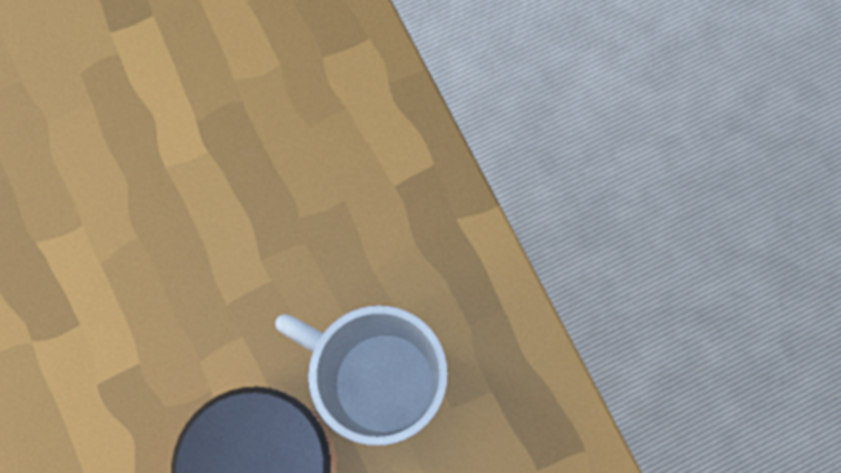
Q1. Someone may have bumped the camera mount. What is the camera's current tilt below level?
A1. 77°

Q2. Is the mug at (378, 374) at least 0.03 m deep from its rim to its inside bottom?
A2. Yes

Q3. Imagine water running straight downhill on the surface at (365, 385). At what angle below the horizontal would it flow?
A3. 0°

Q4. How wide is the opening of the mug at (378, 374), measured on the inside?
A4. 0.06 m

